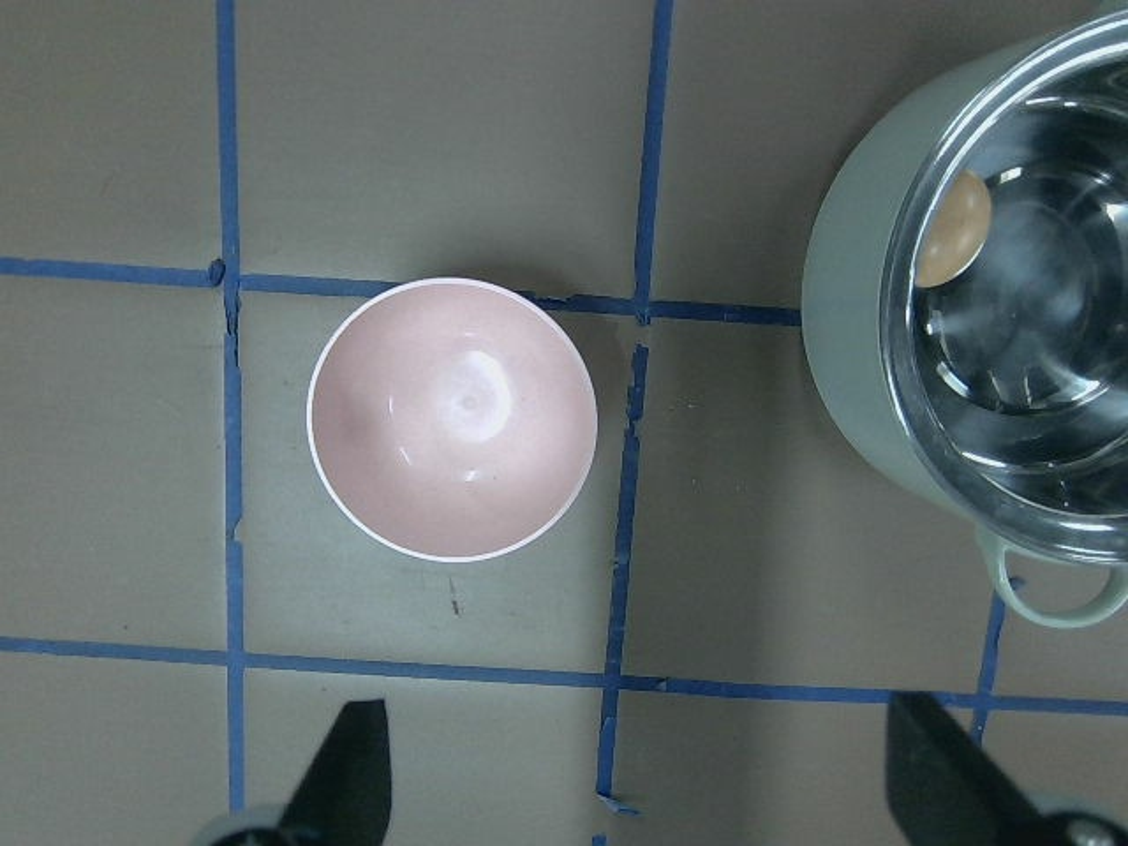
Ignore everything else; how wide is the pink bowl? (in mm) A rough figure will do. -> about 148 millimetres
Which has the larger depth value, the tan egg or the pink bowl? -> the pink bowl
